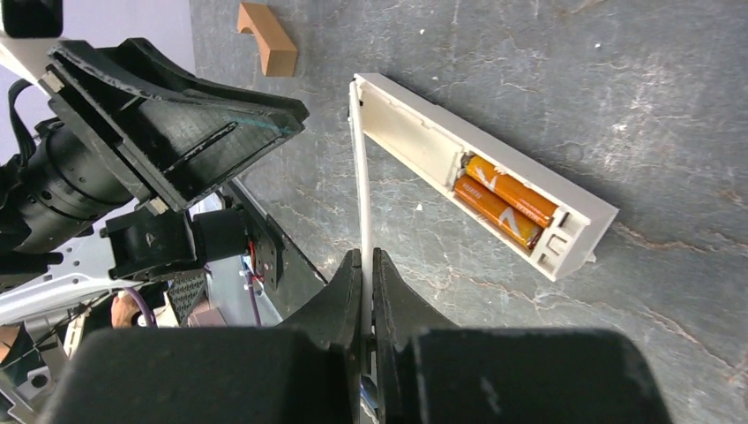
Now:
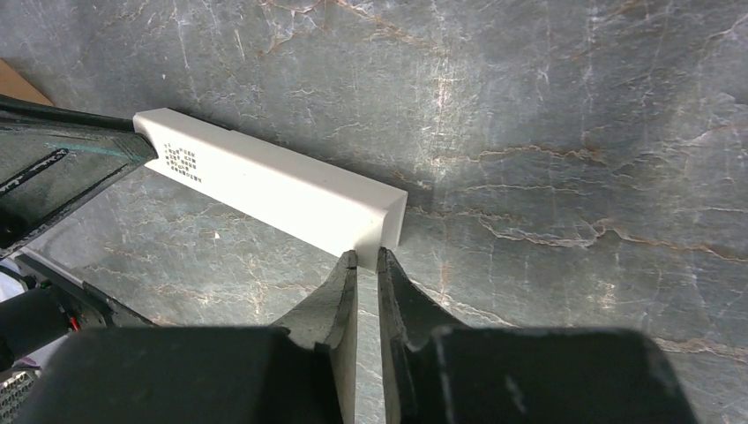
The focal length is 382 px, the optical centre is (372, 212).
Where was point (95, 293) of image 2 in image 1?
[274, 227]
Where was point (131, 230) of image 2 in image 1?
[329, 179]
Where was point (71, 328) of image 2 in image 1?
[248, 250]
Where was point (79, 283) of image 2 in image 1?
[264, 214]
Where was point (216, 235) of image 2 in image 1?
[419, 206]
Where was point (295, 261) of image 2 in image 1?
[508, 259]
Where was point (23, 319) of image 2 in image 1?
[219, 231]
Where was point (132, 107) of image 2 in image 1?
[374, 60]
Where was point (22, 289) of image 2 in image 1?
[220, 206]
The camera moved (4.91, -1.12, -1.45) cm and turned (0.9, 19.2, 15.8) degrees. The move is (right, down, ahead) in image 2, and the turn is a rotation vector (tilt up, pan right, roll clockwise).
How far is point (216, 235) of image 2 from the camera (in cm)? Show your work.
In image 1: (419, 206)
Lens distortion: small
Corrected for the turn = (419, 206) rotated by (-0.9, -19.2, -15.8) degrees = (289, 217)
Parallax in x = 289 − 216 = 73 px
Pixels from centre = 289 − 372 = -83 px
Depth = (focal length × move right − pixels from centre × move ahead) / parallax = (382 × 4.91 − (-83) × (-1.45)) / 73 = (1875.62 − 120.35) / 73 = 1755.27 / 73 = 24.0 cm
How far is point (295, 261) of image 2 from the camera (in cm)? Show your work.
In image 1: (508, 259)
Lens distortion: small
Corrected for the turn = (508, 259) rotated by (-0.9, -19.2, -15.8) degrees = (384, 242)
Parallax in x = 384 − 295 = 89 px
Pixels from centre = 384 − 372 = 12 px
Depth = (focal length × move right − pixels from centre × move ahead) / parallax = (382 × 4.91 − 12 × (-1.45)) / 89 = (1875.62 − (-17.4)) / 89 = 1893.02 / 89 = 21.3 cm
